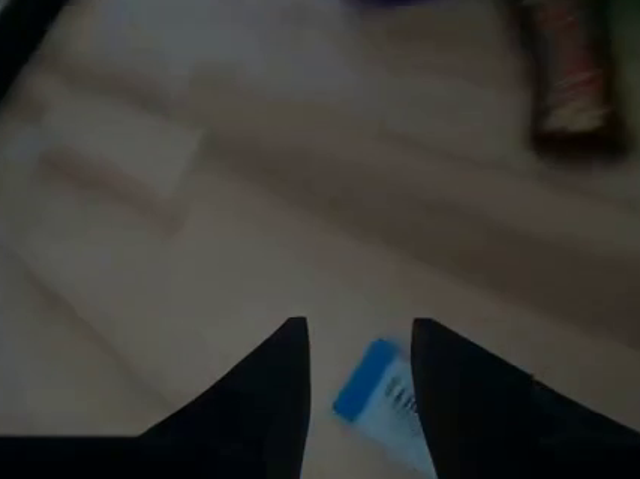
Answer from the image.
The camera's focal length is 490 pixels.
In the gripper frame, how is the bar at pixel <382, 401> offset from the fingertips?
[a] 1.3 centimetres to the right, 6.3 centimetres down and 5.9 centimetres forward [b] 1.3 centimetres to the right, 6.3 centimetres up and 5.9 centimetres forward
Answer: [a]
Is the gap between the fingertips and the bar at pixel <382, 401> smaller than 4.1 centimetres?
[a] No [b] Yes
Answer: [a]
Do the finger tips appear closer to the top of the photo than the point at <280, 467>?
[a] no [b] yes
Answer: [b]
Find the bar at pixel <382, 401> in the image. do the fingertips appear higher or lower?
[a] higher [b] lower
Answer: [a]
